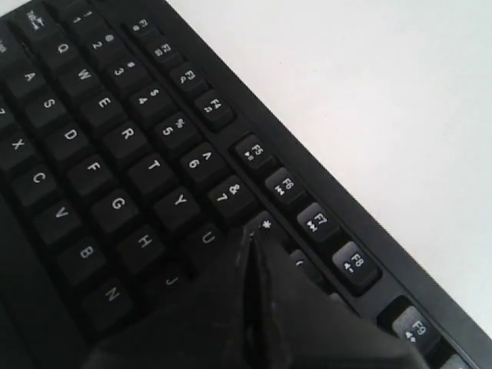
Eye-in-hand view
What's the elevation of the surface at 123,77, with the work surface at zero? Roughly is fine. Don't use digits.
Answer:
Two centimetres
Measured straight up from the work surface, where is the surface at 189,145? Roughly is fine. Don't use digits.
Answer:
Two centimetres
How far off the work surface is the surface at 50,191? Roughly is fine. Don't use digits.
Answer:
Two centimetres
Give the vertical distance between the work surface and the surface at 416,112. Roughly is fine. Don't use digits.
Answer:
Zero centimetres
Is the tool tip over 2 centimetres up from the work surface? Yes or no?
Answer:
Yes
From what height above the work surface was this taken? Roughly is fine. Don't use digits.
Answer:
Sixteen centimetres
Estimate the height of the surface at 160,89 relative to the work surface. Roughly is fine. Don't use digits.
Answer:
Two centimetres
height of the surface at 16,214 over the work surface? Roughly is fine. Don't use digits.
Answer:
Two centimetres
